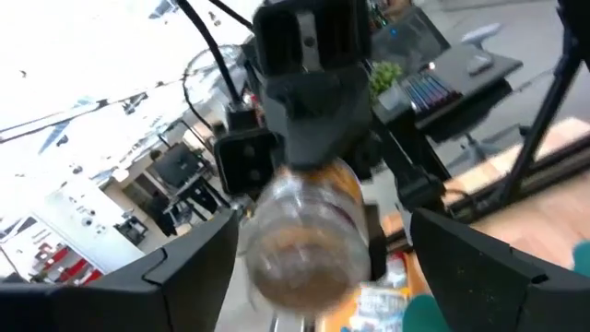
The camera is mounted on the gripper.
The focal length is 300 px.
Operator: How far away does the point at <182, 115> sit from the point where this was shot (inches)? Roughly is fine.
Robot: 203
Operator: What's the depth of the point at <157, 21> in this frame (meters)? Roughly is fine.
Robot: 4.17
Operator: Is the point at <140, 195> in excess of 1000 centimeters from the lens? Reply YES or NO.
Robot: NO.
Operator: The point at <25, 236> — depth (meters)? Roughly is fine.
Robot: 3.72
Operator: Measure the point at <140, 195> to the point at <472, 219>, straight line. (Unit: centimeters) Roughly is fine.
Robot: 516
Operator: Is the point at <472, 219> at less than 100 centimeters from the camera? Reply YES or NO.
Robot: YES.
